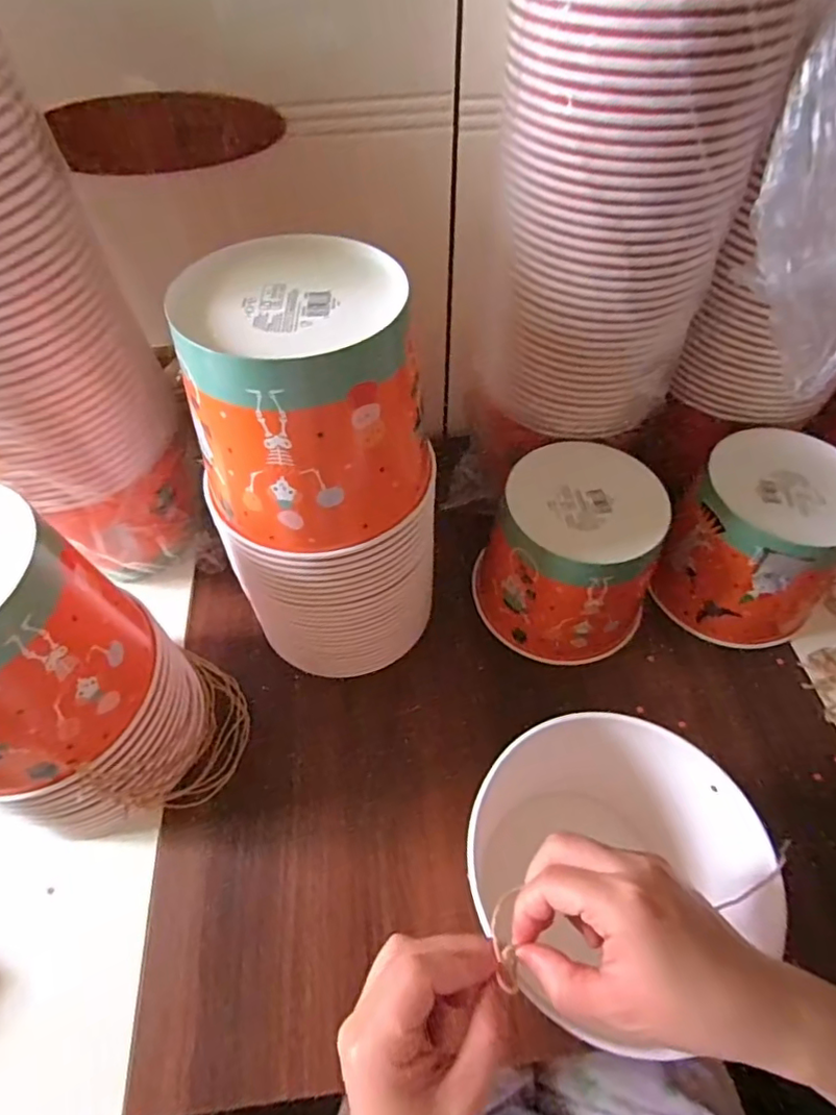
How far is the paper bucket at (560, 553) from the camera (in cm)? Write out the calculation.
Endpoints: (603, 445), (536, 662)
Physical size ≈ 19.8 cm
Apparent size = √((603 − 536)² + (662 − 445)²) = 227 px
Focal length ≈ 580 px
Depth = focal length × physical size ÷ apparent size = 580 × 19.8 ÷ 227 = 50.6 cm
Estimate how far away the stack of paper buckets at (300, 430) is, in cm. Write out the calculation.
Endpoints: (272, 236), (369, 674)
Physical size ≈ 33.3 cm
Apparent size = √((369 − 272)² + (674 − 236)²) = 449 px
Depth = focal length × physical size ÷ apparent size = 580 × 33.3 ÷ 449 = 43.0 cm
